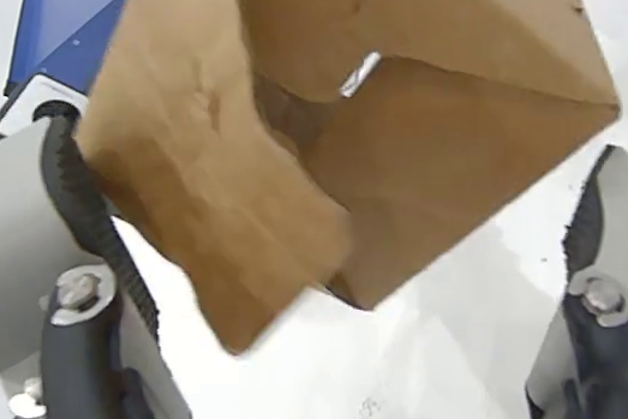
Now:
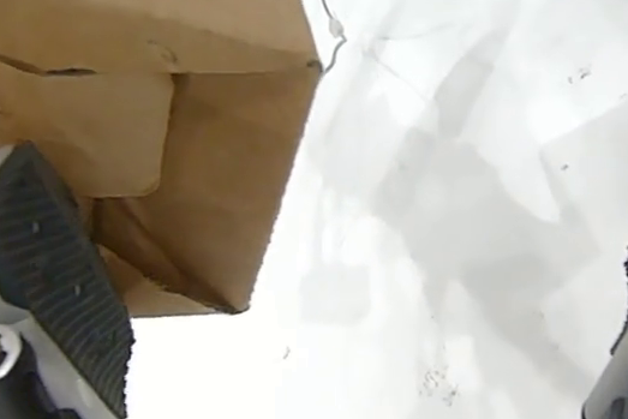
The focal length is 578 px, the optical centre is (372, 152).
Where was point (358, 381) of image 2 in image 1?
[297, 389]
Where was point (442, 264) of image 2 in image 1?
[408, 309]
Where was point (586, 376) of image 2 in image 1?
out of view
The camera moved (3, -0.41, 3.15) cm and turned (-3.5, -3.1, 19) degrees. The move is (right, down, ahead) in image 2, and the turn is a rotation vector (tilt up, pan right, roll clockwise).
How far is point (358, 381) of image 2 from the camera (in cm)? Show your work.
Same point in image 1: (297, 389)
Lens distortion: small
Corrected for the turn = (297, 389) rotated by (3.5, 3.1, -19) degrees = (403, 355)
Shift in x = 403 - 358 = 45 px
Pixels from centre = 403 - 372 = 31 px
Depth = (focal length · move right - pixels from centre · move ahead) / shift = (578 · 3 - 31 · 3.15) / 45 = (1734 - 97.65) / 45 = 1636.35 / 45 = 36.4 cm
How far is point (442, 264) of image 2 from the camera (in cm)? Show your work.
Same point in image 1: (408, 309)
Lens distortion: small
Corrected for the turn = (408, 309) rotated by (3.5, 3.1, -19) degrees = (481, 248)
Shift in x = 481 - 442 = 39 px
Pixels from centre = 481 - 372 = 109 px
Depth = (focal length · move right - pixels from centre · move ahead) / shift = (578 · 3 - 109 · 3.15) / 39 = (1734 - 343.35) / 39 = 1390.65 / 39 = 35.7 cm
